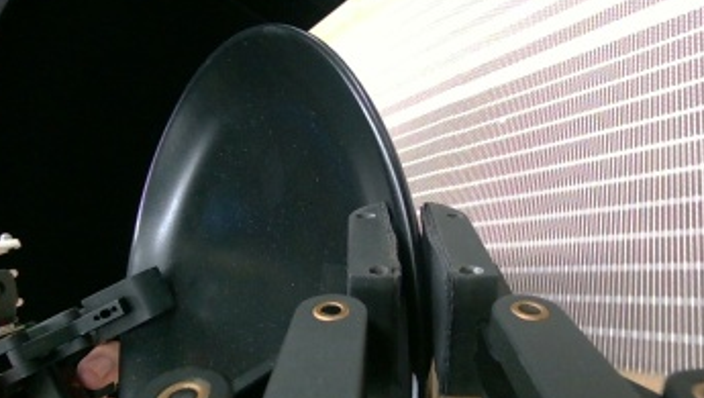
- How far away from the viewer does the point at 280,15 sit, in inches? Roughly is fine. Number only.
= 54
- The point at 549,35: how much farther than the point at 258,127, in inches? Roughly is fine. Number only.
= 2
- Which is closer to where the photo was taken from, the point at 413,62 or the point at 111,245?
= point at 413,62
- please estimate depth for the point at 15,43
Answer in inches. Roughly is fine. Number only.
= 40
- From the point at 111,245, how far is the point at 549,35, in inches? Roughly is fine. Number only.
= 48
